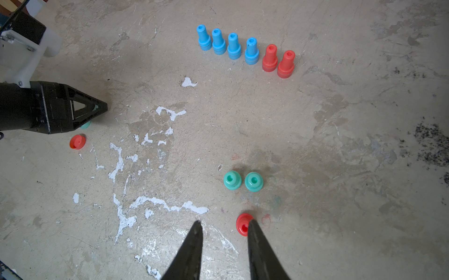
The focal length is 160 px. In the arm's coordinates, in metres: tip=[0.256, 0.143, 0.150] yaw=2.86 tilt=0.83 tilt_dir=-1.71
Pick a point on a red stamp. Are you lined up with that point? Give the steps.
Red stamp: pixel (241, 223)
Going straight down, the gripper lands at: (238, 214)
Offset right in the image ≈ 0.004 m
Offset up in the image ≈ -0.008 m
Image right, in the arm's axes = (cos(yaw), sin(yaw)) = (cos(2.86), sin(2.86)) = (-0.961, 0.278)
Image up, in the arm's axes = (-sin(yaw), cos(yaw)) = (-0.278, -0.961)
Move = offset right * image right + offset up * image up = 0.004 * (-0.961, 0.278) + (-0.008) * (-0.278, -0.961) = (-0.002, 0.009) m
New position = tip + move = (0.256, 0.143) + (-0.002, 0.009) = (0.254, 0.152) m
Length of the move = sqrt((-0.002)^2 + 0.009^2) = 0.009 m
Lined up (within 0.02 m)? 0.009 < 0.02, so yes
